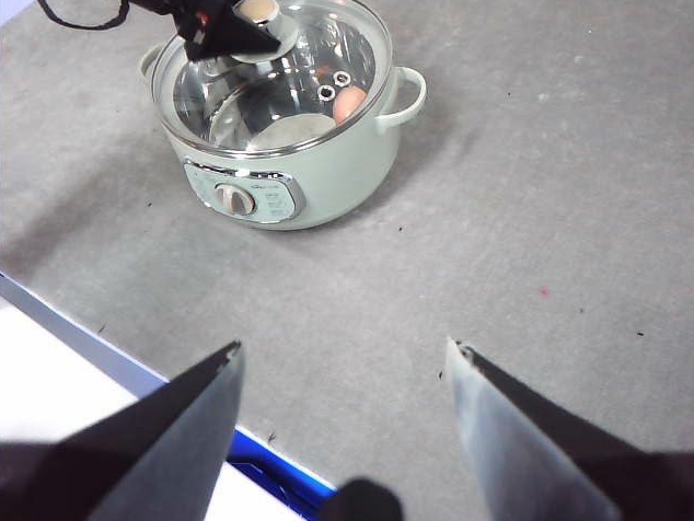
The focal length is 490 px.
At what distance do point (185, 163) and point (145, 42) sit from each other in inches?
14.96

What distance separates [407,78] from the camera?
479 mm

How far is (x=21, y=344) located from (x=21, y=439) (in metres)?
0.10

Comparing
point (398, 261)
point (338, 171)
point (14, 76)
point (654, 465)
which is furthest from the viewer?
point (14, 76)

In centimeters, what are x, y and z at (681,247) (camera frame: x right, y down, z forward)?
(32.8, -1.2, 48.1)

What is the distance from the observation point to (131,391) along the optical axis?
0.48 m

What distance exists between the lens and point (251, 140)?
1.933ft

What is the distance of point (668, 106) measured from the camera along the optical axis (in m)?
0.57

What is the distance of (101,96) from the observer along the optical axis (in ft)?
2.27

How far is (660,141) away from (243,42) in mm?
456

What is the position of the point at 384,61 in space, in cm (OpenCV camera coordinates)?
(3.6, -19.1, 47.2)

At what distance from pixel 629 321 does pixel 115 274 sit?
1.717 feet

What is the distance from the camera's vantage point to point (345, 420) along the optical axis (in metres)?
0.44

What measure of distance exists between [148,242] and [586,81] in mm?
555

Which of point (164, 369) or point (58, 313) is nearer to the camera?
point (164, 369)

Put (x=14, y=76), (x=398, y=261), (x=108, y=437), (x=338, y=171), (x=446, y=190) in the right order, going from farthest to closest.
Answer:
1. (x=14, y=76)
2. (x=446, y=190)
3. (x=398, y=261)
4. (x=338, y=171)
5. (x=108, y=437)

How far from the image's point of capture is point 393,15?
705 mm

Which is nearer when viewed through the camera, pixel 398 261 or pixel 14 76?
pixel 398 261

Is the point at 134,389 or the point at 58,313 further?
the point at 58,313

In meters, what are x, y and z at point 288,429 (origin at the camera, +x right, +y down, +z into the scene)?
(-0.052, 0.151, 0.444)

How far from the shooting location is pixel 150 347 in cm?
49.8

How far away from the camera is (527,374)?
0.44m

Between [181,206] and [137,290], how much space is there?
0.11 meters
